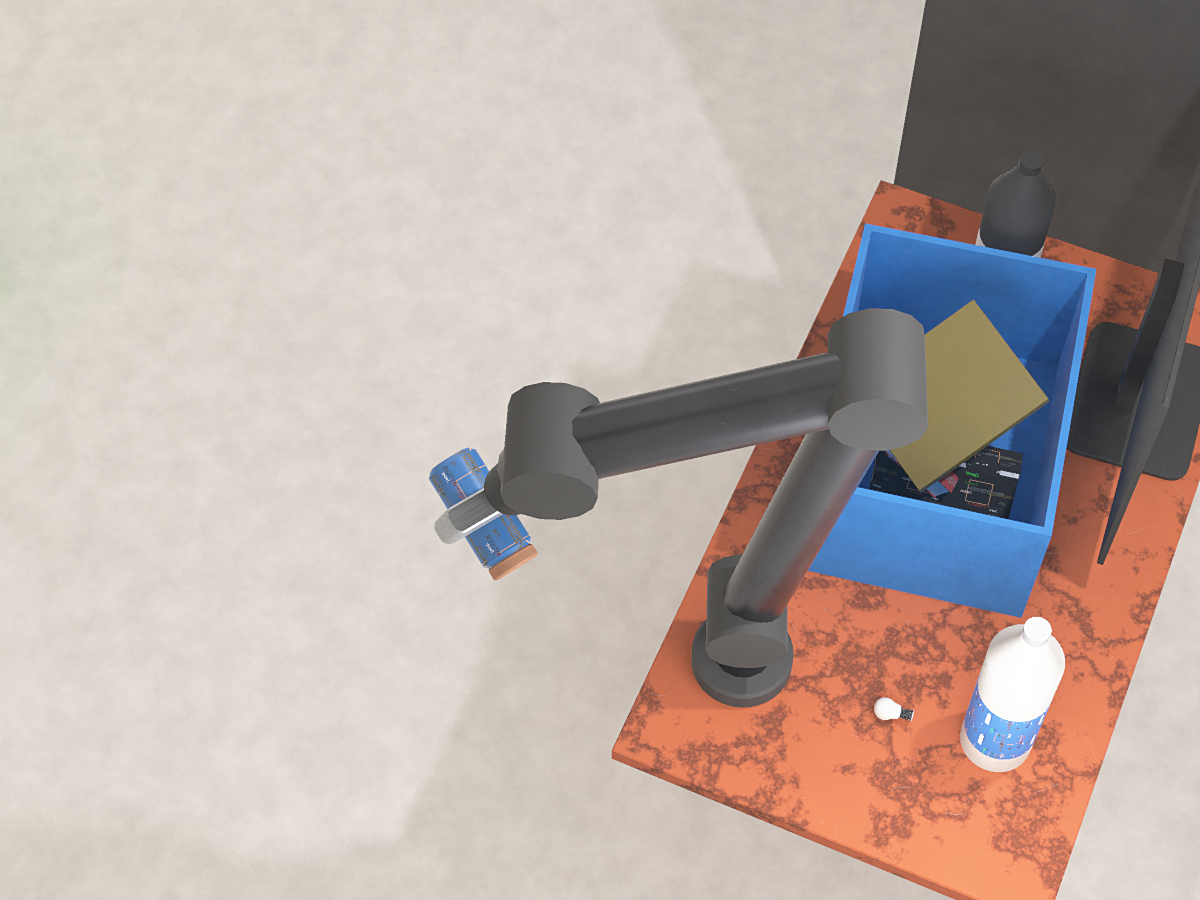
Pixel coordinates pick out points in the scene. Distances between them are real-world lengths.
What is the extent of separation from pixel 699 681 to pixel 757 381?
66.6 centimetres

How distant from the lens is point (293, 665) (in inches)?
144.08

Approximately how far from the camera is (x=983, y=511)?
272.0 centimetres

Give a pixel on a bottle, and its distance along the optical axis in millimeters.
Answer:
(1012, 695), 2382 millimeters

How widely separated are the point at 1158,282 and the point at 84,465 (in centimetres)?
209.1

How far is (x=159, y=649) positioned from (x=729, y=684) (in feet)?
4.69

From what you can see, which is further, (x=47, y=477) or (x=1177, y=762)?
(x=47, y=477)

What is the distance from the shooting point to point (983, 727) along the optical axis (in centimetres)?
248.8

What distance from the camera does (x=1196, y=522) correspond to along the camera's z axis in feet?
12.41

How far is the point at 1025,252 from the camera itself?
108.62 inches

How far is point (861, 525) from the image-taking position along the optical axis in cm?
257.9

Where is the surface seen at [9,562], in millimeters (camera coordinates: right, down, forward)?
(-1061, 202, 3770)

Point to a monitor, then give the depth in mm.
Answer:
(1144, 384), 2734 mm

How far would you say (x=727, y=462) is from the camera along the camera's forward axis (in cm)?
385.7

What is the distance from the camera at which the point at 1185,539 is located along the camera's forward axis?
3.76 metres

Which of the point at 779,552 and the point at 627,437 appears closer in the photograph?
the point at 627,437

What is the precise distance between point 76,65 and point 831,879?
7.528 feet

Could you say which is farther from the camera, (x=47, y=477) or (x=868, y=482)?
(x=47, y=477)

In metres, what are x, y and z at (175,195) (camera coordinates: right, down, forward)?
(-0.848, -0.508, 4.187)
